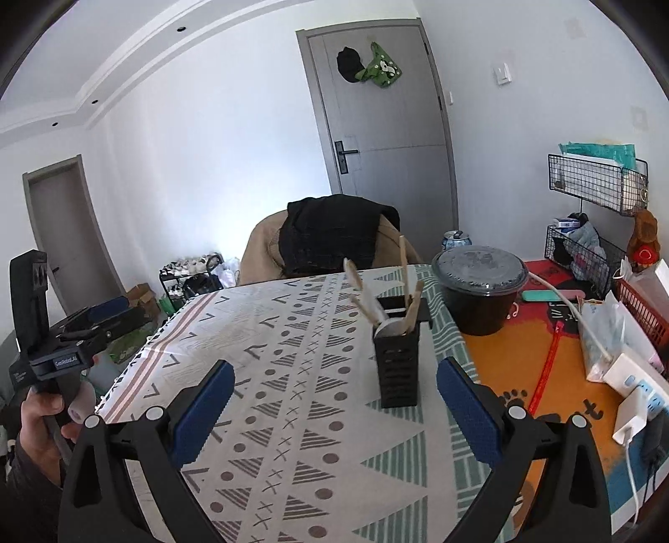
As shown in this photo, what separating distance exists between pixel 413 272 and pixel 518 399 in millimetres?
378

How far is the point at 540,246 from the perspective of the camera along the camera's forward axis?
0.739 meters

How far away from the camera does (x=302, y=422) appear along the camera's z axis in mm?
299

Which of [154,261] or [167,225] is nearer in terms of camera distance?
[167,225]

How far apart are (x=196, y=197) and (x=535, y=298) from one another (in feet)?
7.253

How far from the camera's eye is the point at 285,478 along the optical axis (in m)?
0.230

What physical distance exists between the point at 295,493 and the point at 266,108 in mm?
1961

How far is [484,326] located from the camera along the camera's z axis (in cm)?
36.1

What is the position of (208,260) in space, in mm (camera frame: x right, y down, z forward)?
(-1003, -207, 1875)

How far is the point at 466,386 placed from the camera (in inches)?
3.27

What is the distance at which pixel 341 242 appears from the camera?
2.256ft

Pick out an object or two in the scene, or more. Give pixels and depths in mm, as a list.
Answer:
- black lidded bowl (479,288): 318 mm
- black perforated utensil holder (397,364): 256 mm
- chair (263,249): 742 mm
- red stick (546,368): 271 mm
- drink can (457,240): 453 mm
- orange mat (523,376): 280 mm

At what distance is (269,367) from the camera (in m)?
0.403

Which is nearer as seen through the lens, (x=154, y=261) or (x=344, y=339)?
(x=344, y=339)

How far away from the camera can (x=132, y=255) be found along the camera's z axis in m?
2.141

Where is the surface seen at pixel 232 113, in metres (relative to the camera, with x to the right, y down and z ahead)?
(-0.743, -1.265, 1.454)

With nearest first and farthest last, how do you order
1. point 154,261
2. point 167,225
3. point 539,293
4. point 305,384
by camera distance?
1. point 305,384
2. point 539,293
3. point 167,225
4. point 154,261

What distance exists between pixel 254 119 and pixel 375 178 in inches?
38.06
